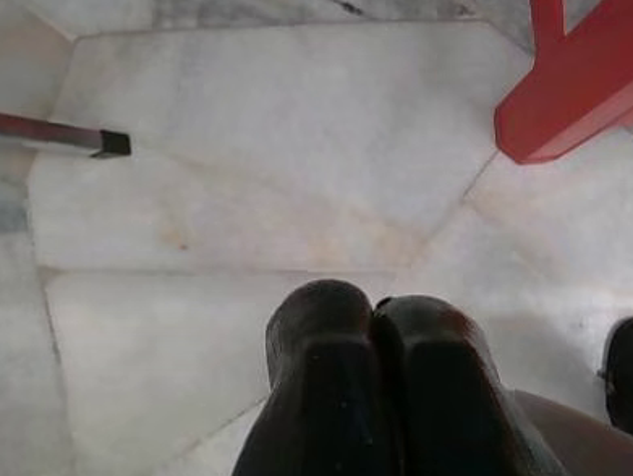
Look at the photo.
Give me the range from the camera to the marble floor at pixel (x=227, y=190).
=> 0.654 metres
Between the marble floor at pixel (x=227, y=190) and point (x=585, y=146), what's the distance?
=> 0.366 metres
If I'm looking through this camera, how far away is point (x=258, y=107)?
=> 0.661 metres
the depth at point (x=165, y=365)?
=> 0.638 metres
How far is point (x=585, y=146) from where the picture was taken?
=> 0.671 metres
